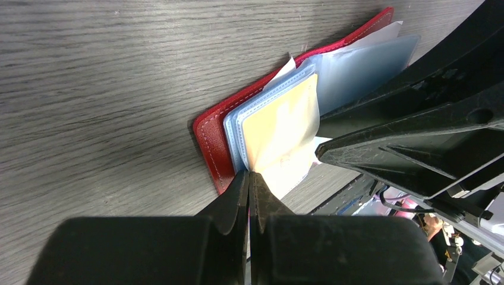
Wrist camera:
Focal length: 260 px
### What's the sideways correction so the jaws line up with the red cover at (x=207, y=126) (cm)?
1.8 cm to the left

